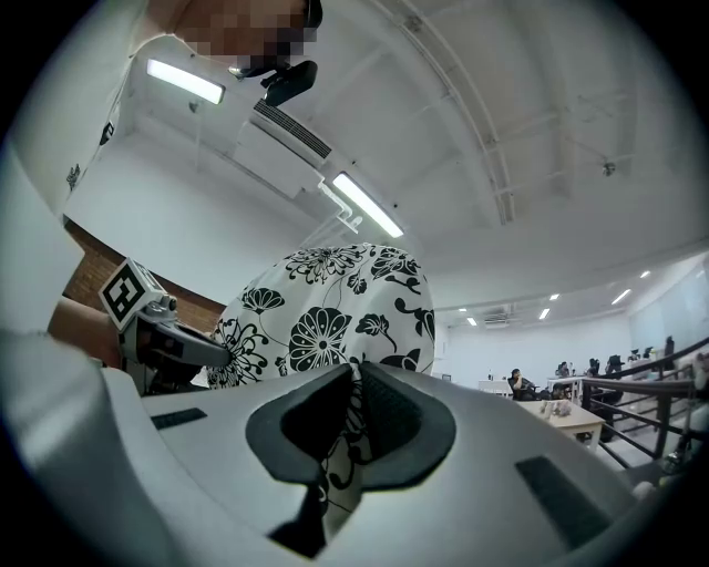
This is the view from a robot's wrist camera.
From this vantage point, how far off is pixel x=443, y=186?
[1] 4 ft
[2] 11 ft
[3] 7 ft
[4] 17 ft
[3]

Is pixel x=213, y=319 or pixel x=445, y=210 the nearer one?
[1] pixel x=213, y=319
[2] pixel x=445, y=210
[1]

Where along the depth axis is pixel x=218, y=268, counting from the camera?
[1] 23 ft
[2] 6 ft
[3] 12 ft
[2]

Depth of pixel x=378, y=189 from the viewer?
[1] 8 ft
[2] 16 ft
[1]

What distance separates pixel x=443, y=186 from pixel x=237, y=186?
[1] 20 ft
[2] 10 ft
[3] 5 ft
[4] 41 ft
[2]

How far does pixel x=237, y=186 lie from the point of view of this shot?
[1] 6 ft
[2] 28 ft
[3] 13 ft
[1]

